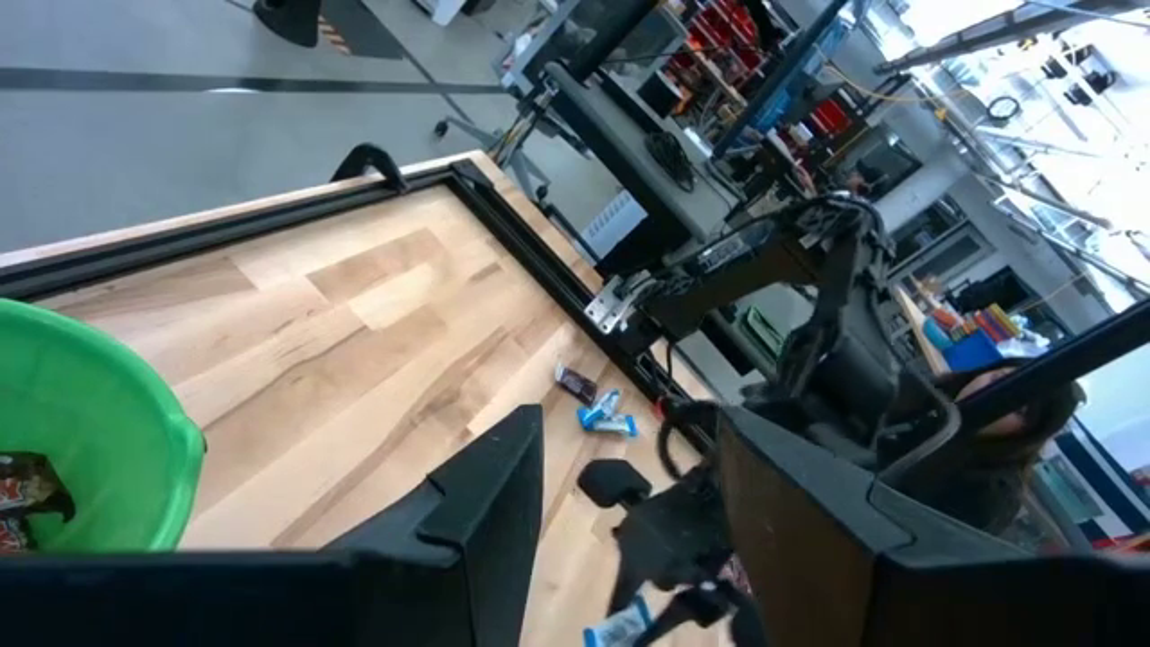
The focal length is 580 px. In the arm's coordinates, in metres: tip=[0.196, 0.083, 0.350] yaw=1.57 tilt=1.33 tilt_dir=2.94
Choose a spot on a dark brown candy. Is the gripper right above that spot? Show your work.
Dark brown candy: at (33, 493)
Spot straight below the gripper: below the picture
Error right in the picture ≈ -0.122 m
Error up in the picture ≈ 0.106 m
Picture right, in the arm's axes = (cos(yaw), sin(yaw)) = (cos(1.57), sin(1.57)) = (0.001, 1.000)
Picture up, in the arm's axes = (-sin(yaw), cos(yaw)) = (-1.000, 0.001)
Move = error right × picture right + error up × picture up = -0.122 × (0.001, 1.000) + 0.106 × (-1.000, 0.001) = (-0.106, -0.122) m
Goal = tip + move = (0.196, 0.083) + (-0.106, -0.122) = (0.090, -0.039) m
Distance to move = √((-0.106)² + (-0.122)²) = 0.162 m
Lined up (within 0.02 m)? 0.162 ≥ 0.02, so no
